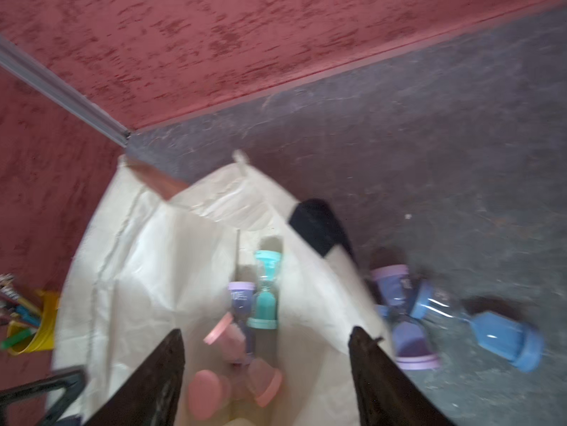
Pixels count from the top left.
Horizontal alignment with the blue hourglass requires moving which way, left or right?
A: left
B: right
B
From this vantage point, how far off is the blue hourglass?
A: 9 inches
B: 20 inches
A
